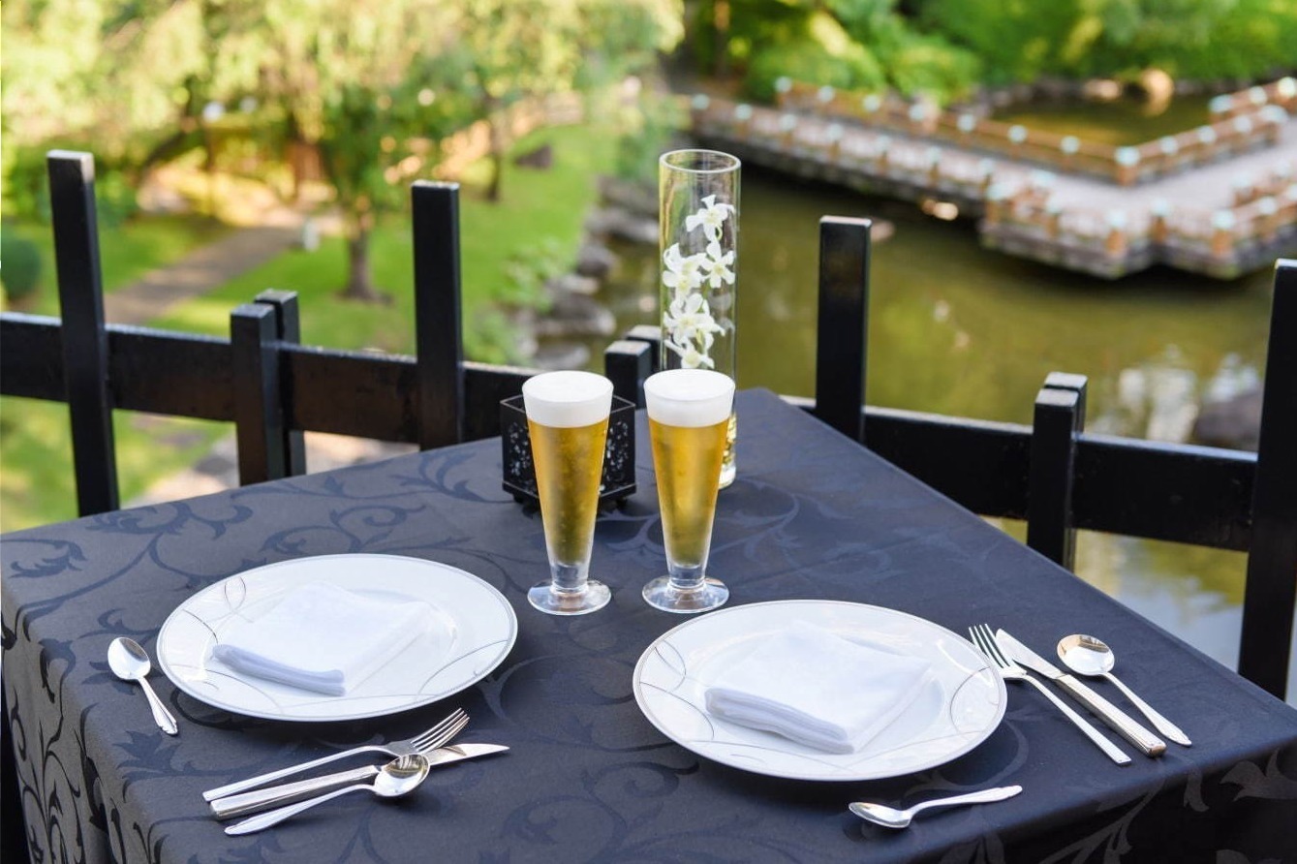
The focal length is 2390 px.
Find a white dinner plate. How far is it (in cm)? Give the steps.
Pixel: (772, 754)
Edge pixels: (634, 679), (1003, 702)
Size in the image = sqrt((1003 - 634)^2 + (702 - 679)^2) = 370 px
True size: about 27.3 cm
Depth = focal length * true size / size in the image = 2390 * 27.3 / 370 = 176.3 cm
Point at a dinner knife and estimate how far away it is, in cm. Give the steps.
Pixel: (332, 783)
Edge pixels: (213, 811), (504, 746)
Size in the image = sqrt((504 - 213)^2 + (811 - 746)^2) = 298 px
True size: about 20.8 cm
Depth = focal length * true size / size in the image = 2390 * 20.8 / 298 = 166.8 cm
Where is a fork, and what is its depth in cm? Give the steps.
Pixel: (386, 748)
Edge pixels: (202, 797), (467, 725)
Size in the image = sqrt((467 - 202)^2 + (797 - 725)^2) = 275 px
True size: about 20.0 cm
Depth = focal length * true size / size in the image = 2390 * 20.0 / 275 = 173.8 cm
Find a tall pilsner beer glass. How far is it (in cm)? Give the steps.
Pixel: (567, 481)
Edge pixels: (567, 373), (570, 614)
Size in the image = sqrt((570 - 567)^2 + (614 - 373)^2) = 241 px
True size: about 18.9 cm
Depth = focal length * true size / size in the image = 2390 * 18.9 / 241 = 187.4 cm
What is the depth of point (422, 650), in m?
1.85
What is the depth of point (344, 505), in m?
2.17
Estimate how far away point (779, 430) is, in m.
2.39
